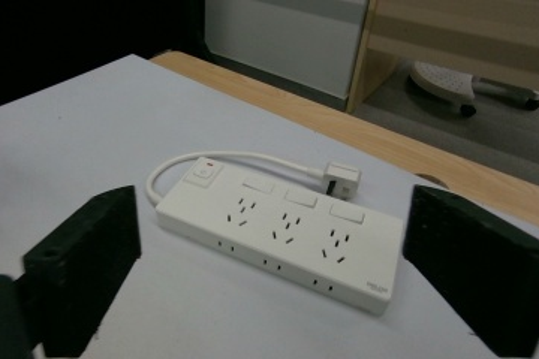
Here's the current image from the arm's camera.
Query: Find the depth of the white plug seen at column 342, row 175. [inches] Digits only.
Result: 13
